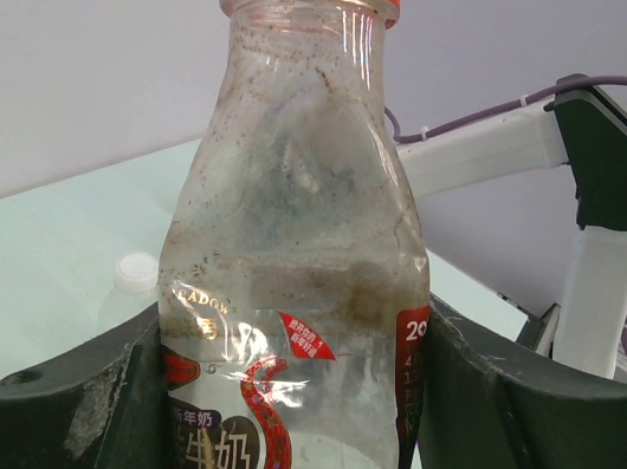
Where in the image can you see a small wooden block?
Not visible
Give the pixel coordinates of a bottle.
(291, 245)
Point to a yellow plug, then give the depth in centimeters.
Not in the image
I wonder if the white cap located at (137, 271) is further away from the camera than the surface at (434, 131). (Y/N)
N
